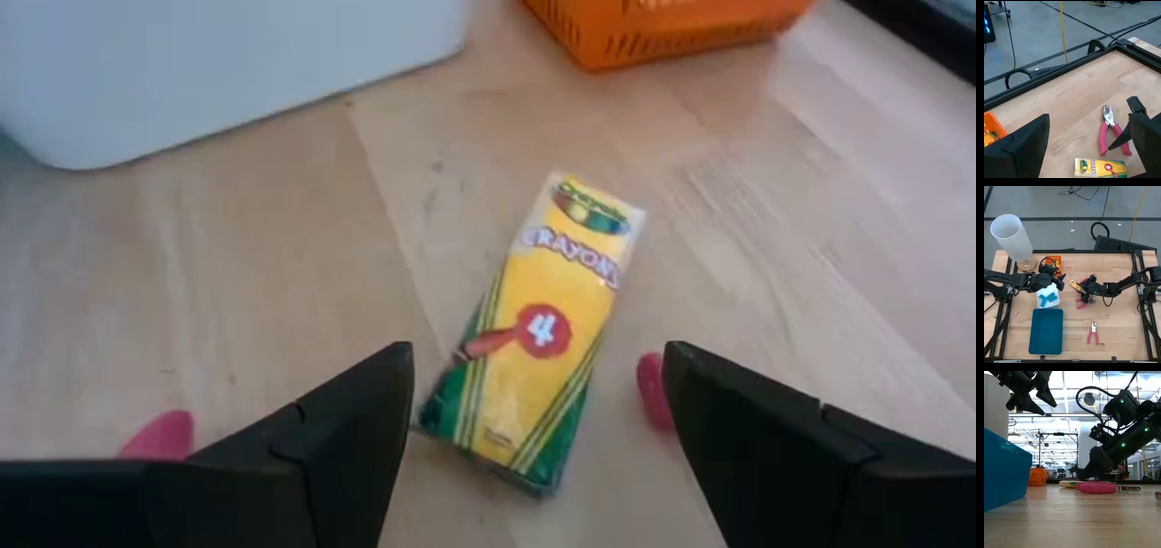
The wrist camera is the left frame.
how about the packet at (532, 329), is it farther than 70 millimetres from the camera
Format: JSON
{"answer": true}
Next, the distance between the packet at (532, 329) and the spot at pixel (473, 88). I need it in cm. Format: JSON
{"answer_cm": 13.1}
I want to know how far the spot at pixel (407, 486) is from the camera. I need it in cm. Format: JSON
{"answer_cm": 12.1}
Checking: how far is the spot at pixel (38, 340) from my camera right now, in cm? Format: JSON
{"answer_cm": 13.4}
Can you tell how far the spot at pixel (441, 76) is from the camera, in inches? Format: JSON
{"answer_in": 8.6}
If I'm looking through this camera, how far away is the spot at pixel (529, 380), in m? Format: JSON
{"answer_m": 0.120}
